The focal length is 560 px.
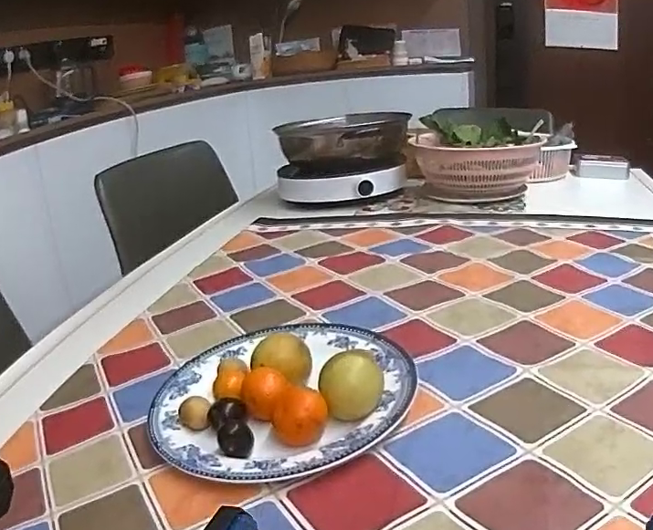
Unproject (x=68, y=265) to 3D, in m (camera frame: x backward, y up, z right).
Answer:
(-1.320, 0.020, -0.656)

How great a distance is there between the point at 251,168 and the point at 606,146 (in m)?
1.582

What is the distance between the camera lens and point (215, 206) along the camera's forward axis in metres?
1.281

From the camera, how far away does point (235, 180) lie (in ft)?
6.890

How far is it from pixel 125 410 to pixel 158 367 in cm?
7.2

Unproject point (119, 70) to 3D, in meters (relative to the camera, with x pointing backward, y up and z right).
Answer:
(-1.994, 0.760, -0.824)

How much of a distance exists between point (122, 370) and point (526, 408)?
38.9cm

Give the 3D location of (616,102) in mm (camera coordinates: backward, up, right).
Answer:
(-2267, 794, 1269)

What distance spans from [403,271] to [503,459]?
366 millimetres

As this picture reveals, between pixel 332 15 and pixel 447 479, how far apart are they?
2347 millimetres

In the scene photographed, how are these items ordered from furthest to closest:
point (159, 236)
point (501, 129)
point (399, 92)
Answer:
point (399, 92), point (159, 236), point (501, 129)

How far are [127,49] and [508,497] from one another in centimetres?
228.2

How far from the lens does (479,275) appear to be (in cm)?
64.7

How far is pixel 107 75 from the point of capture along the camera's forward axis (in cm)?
192.7

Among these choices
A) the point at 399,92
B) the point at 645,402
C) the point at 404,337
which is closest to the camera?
the point at 645,402

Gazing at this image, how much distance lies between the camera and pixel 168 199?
118.4cm

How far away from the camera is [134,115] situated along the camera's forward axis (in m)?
1.573

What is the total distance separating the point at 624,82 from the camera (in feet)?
7.292

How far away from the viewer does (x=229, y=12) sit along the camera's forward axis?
95.81 inches

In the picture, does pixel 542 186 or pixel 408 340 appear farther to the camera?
pixel 542 186

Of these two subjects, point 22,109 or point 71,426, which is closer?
point 71,426

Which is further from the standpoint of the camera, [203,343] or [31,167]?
[31,167]

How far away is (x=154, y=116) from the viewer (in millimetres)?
1665
